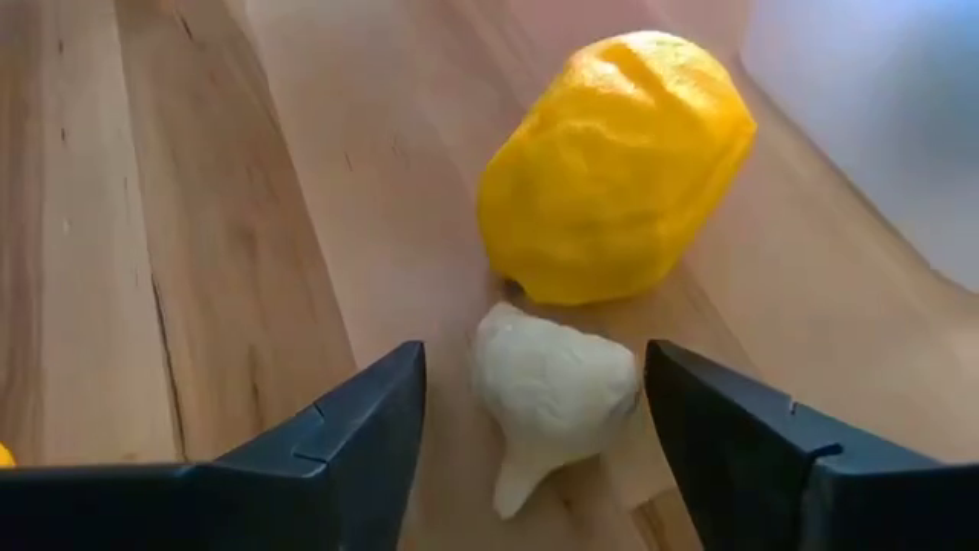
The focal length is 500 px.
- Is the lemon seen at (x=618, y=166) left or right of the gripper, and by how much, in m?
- Right: 0.012 m
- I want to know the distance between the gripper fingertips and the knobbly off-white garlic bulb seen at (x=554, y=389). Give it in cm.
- 1.7 cm
